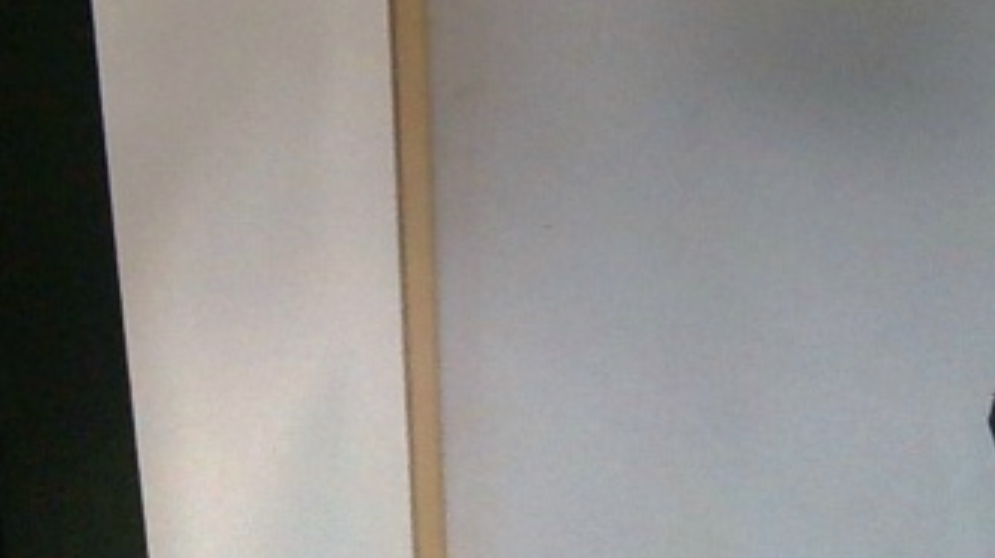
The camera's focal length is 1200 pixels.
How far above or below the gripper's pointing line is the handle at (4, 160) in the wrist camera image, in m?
up 0.028

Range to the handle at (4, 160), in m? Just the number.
0.077

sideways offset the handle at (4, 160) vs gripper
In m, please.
left 0.034

